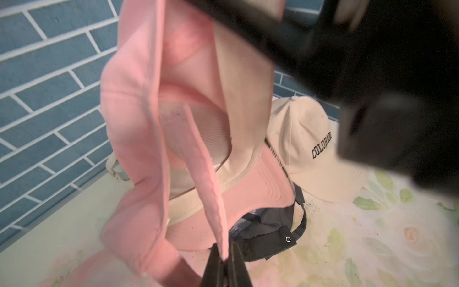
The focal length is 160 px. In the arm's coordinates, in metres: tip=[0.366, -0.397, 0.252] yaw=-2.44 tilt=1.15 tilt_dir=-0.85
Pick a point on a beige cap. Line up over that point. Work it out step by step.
Beige cap: at (329, 177)
Where the gripper would land: (224, 244)
Error right in the image ≈ 0.231 m
Error up in the image ≈ 0.170 m
Image right, in the arm's axes = (cos(yaw), sin(yaw)) = (cos(-2.44), sin(-2.44)) = (-0.764, -0.645)
Image up, in the arm's axes = (-sin(yaw), cos(yaw)) = (0.645, -0.764)
Move = error right * image right + error up * image up = 0.231 * (-0.764, -0.645) + 0.170 * (0.645, -0.764) = (-0.067, -0.279) m
New position = tip + move = (0.366, -0.397) + (-0.067, -0.279) = (0.299, -0.676) m
Length of the move = sqrt((-0.067)^2 + (-0.279)^2) = 0.287 m
Lined up already (within 0.02 m)? 0.287 >= 0.02, so no
